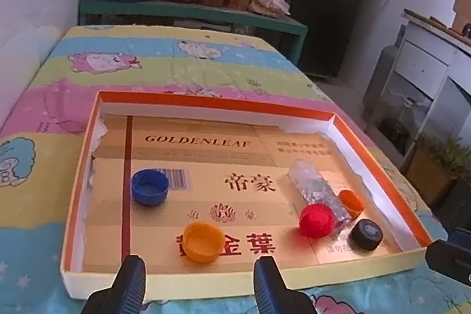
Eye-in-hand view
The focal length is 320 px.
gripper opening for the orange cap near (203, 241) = 3 centimeters
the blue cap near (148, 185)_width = 3 centimeters
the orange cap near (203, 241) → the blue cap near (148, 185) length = 7 centimeters
